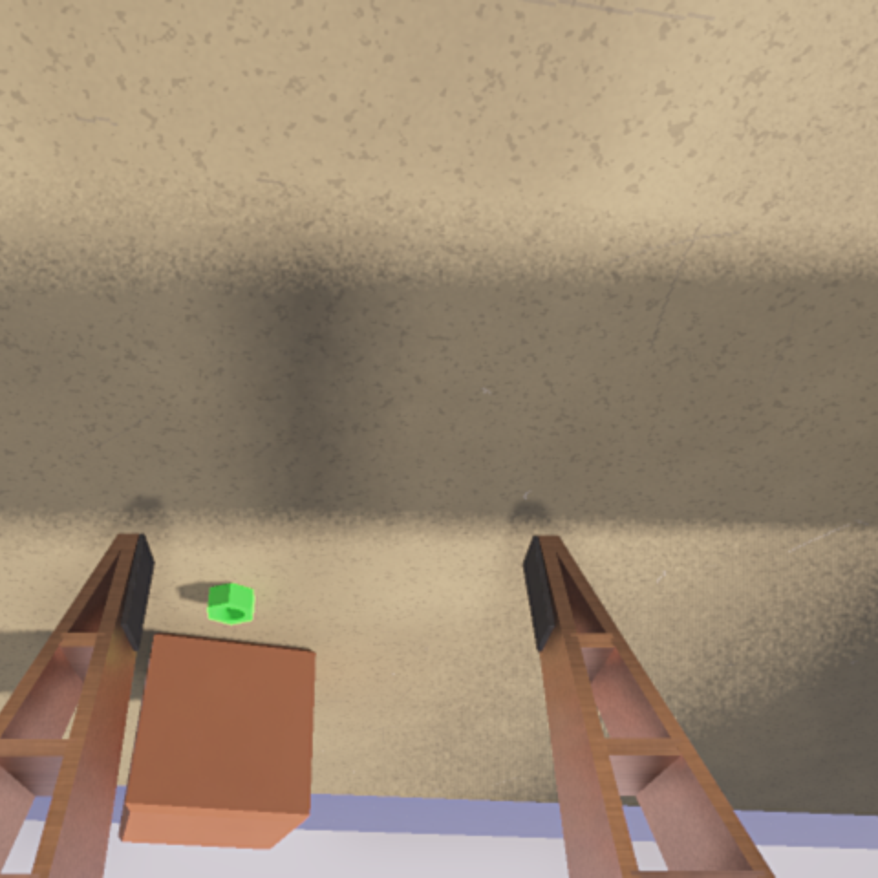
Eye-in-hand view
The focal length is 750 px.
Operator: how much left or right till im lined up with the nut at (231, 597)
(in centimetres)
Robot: 2.4 centimetres left, more or less.
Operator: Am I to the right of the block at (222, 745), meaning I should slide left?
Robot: yes
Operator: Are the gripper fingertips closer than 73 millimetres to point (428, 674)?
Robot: no
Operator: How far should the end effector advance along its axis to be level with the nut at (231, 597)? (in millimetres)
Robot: 10 millimetres in the pointing direction.
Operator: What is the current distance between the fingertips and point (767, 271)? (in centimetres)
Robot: I estimate 7.5 centimetres.
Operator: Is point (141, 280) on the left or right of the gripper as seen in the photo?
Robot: Left, I think.
